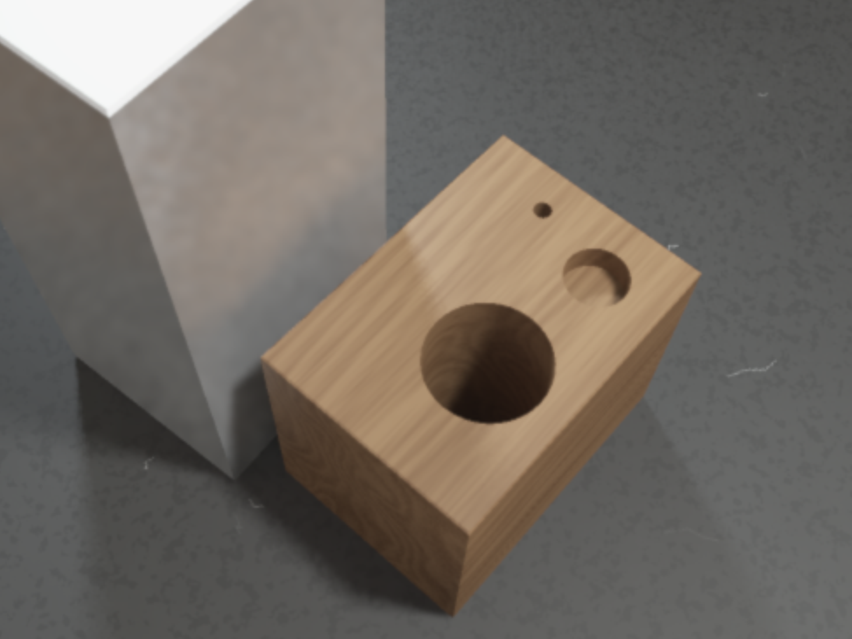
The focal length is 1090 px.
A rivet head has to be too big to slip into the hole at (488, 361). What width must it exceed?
Roughly 3 centimetres

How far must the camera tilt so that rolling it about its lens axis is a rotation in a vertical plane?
Roughly 61 deg

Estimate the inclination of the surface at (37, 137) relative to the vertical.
Roughly 0 deg

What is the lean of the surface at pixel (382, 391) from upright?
Roughly 90 deg

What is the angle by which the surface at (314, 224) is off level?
Roughly 90 deg

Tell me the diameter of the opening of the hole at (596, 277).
Roughly 2 centimetres

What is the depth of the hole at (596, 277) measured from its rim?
Roughly 1 centimetre

